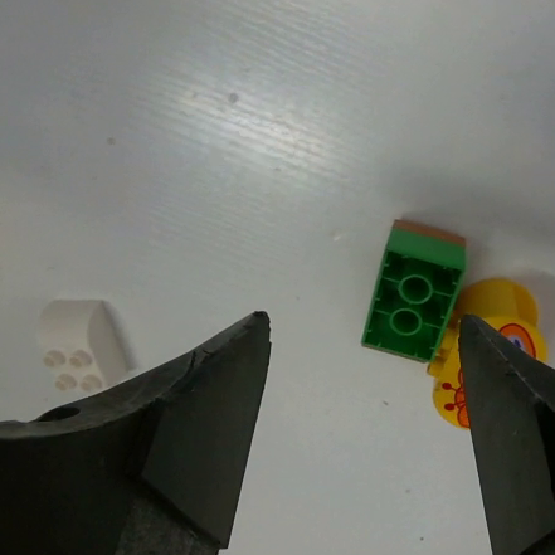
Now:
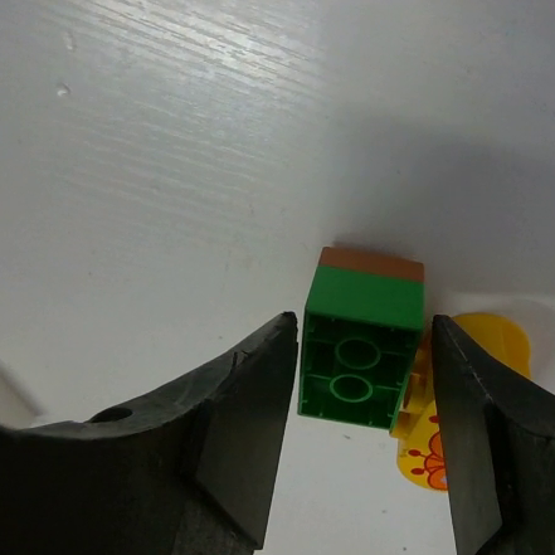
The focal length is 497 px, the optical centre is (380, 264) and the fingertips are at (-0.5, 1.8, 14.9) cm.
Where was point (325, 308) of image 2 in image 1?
[398, 249]
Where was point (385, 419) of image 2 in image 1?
[427, 351]
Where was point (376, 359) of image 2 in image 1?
[429, 295]
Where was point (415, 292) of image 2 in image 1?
[460, 253]
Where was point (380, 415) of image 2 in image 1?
[424, 348]
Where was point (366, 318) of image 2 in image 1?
[427, 259]
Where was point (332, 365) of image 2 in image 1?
[393, 301]
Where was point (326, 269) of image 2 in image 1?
[398, 231]
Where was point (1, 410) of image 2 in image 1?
[109, 356]
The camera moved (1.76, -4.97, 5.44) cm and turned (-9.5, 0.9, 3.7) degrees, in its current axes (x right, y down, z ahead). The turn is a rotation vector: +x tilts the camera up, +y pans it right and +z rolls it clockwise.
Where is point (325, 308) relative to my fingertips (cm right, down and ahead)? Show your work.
Same point in image 1: (398, 249)
Lens distortion: small
With the camera's turn undone = (398, 249) rotated by (9.5, -0.9, -3.7) degrees = (387, 165)
Disparity in y = 165 - 308 = -143 px
Pixels from centre = 165 - 264 = -99 px
Depth = (focal length × move down - pixels from centre × move ahead) / disparity = (497 × (-4.97) - (-99) × 5.44) / (-143) = (-2470.09 - (-538.56)) / (-143) = -1931.53 / (-143) = 13.5 cm
Right of the camera = (x - centre x) × depth / focal length = (325 - 380) × 13.5 / 497 = -1.5 cm
Down from the camera = (y - centre y) × depth / focal length = (308 - 264) × 13.5 / 497 = 1.2 cm
Offset = (right, down, depth) - fingertips = (-1.5, 1.2, 13.5) - (-0.5, 1.8, 14.9) = (-1.0, -0.6, -1.4) cm
Between the fingers? maybe
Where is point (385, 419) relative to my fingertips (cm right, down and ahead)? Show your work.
Same point in image 1: (427, 351)
Lens distortion: small
With the camera's turn undone = (427, 351) rotated by (9.5, -0.9, -3.7) degrees = (421, 265)
Disparity in y = 265 - 419 = -154 px
Pixels from centre = 265 - 264 = 1 px
Depth = (focal length × move down - pixels from centre × move ahead) / disparity = (497 × (-4.97) - 1 × 5.44) / (-154) = (-2470.09 - 5.44) / (-154) = -2475.53 / (-154) = 16.1 cm
Right of the camera = (x - centre x) × depth / focal length = (385 - 380) × 16.1 / 497 = 0.2 cm
Down from the camera = (y - centre y) × depth / focal length = (419 - 264) × 16.1 / 497 = 5.0 cm
Offset = (right, down, depth) - fingertips = (0.2, 5.0, 16.1) - (-0.5, 1.8, 14.9) = (0.7, 3.2, 1.2) cm
Between the fingers? no
